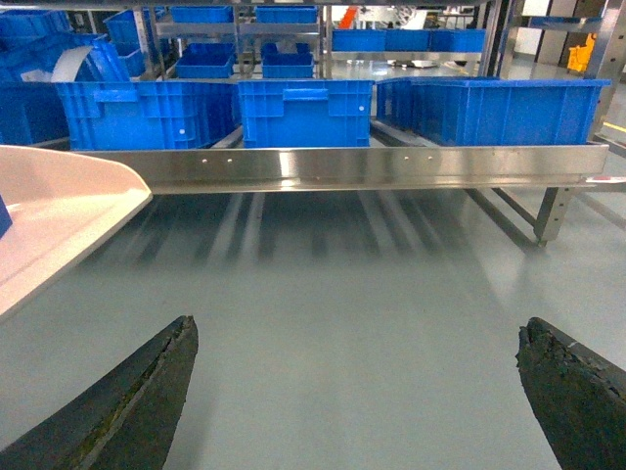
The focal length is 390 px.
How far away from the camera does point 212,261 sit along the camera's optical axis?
1192 millimetres

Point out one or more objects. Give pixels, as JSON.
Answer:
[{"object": "rail", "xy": [372, 166]}]

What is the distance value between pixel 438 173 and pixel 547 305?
444mm

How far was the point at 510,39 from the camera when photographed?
1494 millimetres

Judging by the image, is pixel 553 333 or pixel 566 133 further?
pixel 566 133

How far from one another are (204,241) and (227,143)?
16.65 inches

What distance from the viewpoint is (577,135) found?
98.0cm

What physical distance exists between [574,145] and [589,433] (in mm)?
1086

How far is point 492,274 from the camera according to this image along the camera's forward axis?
44.08 inches

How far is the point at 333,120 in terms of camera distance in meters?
0.95

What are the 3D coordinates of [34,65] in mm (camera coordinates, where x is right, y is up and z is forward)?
(-940, 593, 1290)

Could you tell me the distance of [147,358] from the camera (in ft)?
0.27

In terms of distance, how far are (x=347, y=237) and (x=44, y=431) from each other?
49.48 inches

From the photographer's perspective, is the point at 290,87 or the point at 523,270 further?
the point at 523,270

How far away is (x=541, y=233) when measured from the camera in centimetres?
125.2

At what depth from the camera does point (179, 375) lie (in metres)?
0.09

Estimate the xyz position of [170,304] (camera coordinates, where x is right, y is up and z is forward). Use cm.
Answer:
(-38.7, -15.7, 102.0)

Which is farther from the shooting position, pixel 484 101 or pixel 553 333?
pixel 484 101
